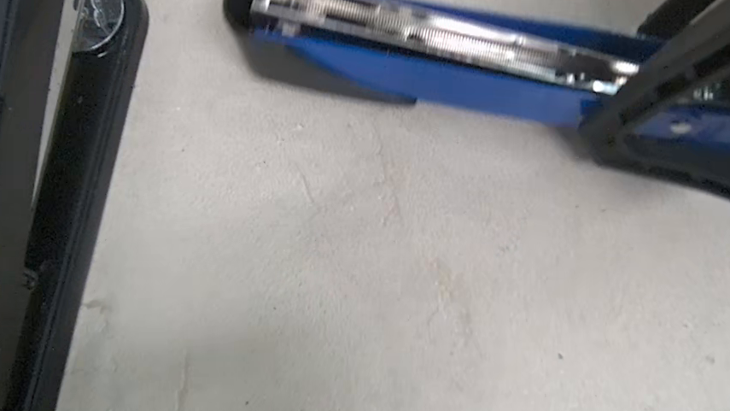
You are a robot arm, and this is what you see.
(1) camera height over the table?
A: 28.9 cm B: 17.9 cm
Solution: B
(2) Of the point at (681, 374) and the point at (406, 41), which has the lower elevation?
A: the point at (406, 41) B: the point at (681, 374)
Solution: B
